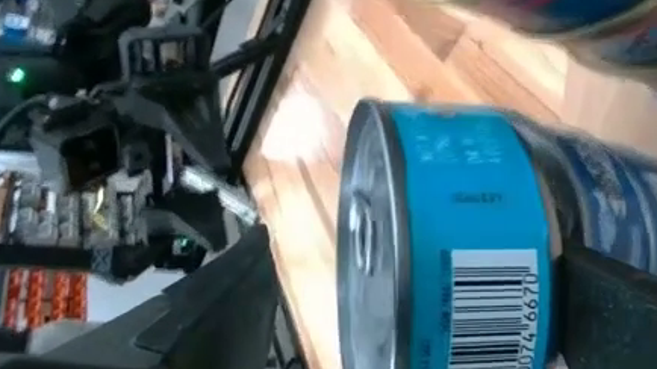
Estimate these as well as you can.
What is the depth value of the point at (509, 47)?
I'd estimate 359 mm.
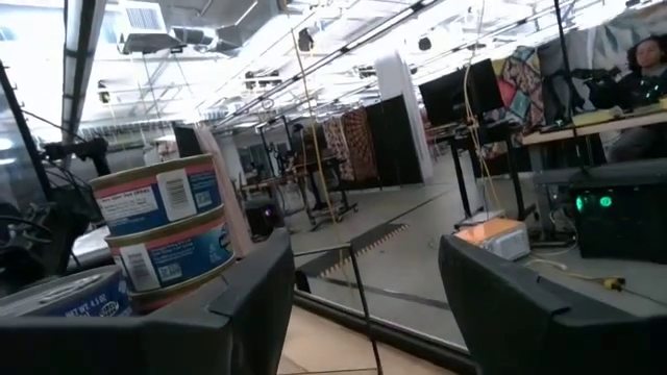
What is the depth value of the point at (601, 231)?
I'd estimate 2321 mm.
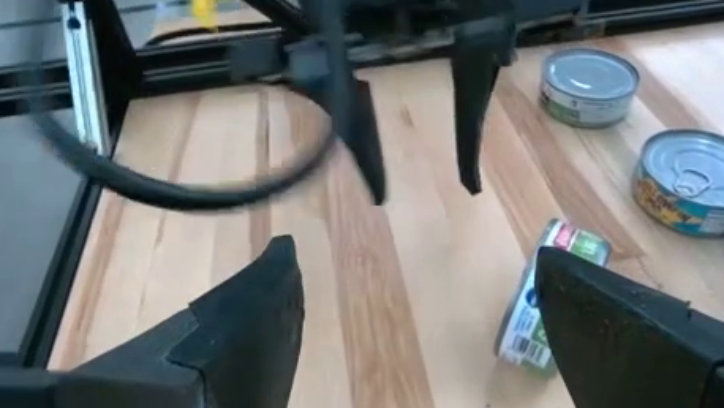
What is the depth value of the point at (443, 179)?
I'd estimate 425 mm.
